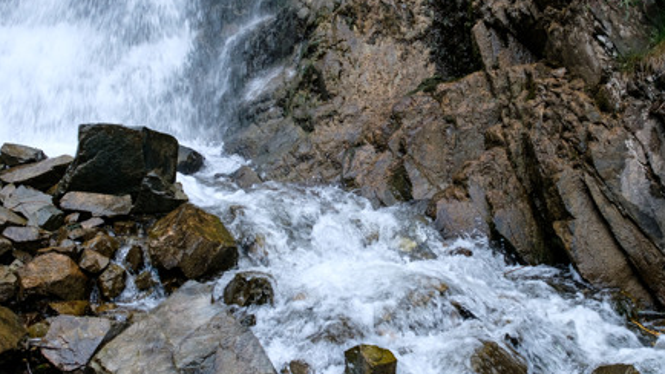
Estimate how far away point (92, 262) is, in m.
4.988
